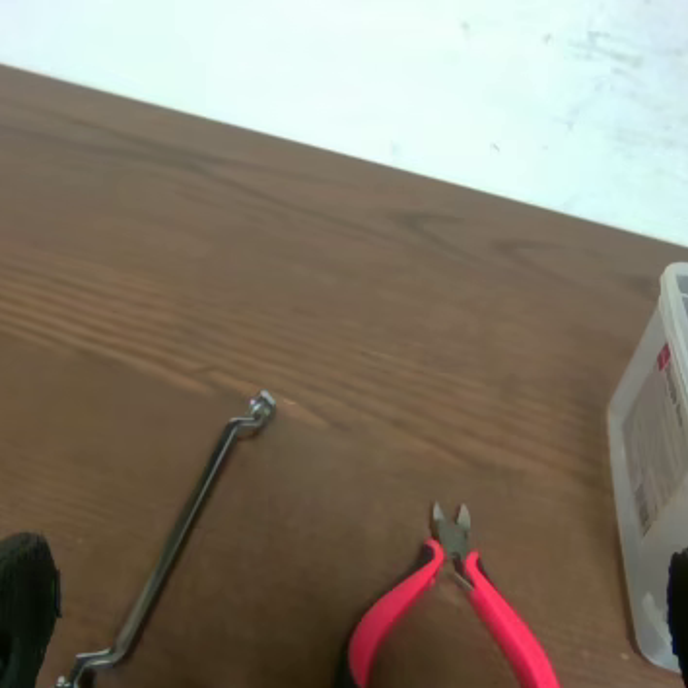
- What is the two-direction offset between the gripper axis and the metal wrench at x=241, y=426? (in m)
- left 0.061 metres / down 0.099 metres
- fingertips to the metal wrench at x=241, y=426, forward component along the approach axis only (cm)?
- 19.5 centimetres
